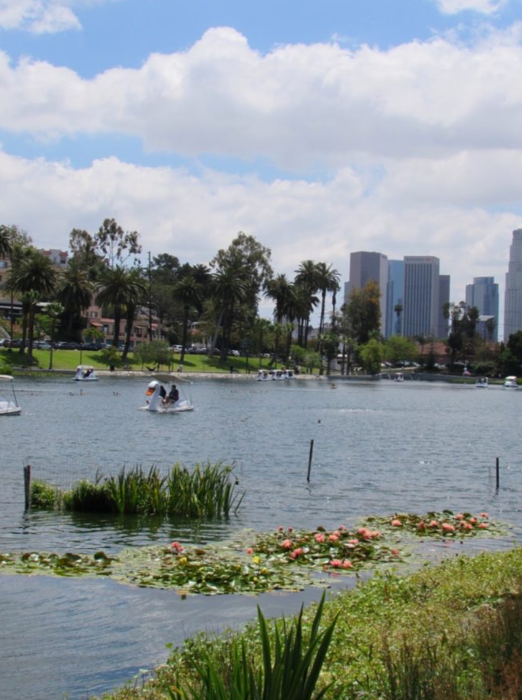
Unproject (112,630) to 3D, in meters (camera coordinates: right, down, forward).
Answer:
(-2.35, 4.45, 13.23)

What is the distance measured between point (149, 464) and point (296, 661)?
3107cm

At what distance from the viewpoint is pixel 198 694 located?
24.6 ft

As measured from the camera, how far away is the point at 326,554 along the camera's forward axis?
18297mm

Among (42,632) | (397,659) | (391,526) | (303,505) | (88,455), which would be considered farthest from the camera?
(88,455)

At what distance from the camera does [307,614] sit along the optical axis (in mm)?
12619

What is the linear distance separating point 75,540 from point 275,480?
46.2 feet

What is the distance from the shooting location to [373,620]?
39.5ft

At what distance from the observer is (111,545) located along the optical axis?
19.9m

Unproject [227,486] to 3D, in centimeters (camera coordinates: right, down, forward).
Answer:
(-98, 399, 2443)

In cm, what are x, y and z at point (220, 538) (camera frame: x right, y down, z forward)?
(-102, 472, 2098)

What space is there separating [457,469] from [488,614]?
1178 inches

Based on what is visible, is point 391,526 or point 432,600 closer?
point 432,600

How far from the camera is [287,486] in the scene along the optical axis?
1248 inches

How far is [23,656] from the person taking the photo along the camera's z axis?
12.0m

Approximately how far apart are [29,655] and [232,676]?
6.15 meters

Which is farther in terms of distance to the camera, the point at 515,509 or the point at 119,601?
the point at 515,509

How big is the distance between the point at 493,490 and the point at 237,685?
2807 cm

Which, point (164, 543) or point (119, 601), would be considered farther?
point (164, 543)

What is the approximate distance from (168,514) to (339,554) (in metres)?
6.65

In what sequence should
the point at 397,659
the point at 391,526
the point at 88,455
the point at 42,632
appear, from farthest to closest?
the point at 88,455 → the point at 391,526 → the point at 42,632 → the point at 397,659

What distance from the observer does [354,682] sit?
30.7ft

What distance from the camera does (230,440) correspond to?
50.9m
